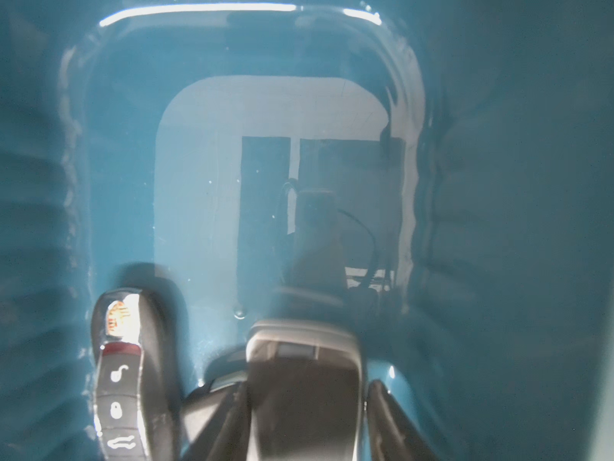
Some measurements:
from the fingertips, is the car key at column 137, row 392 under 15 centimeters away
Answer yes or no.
Yes

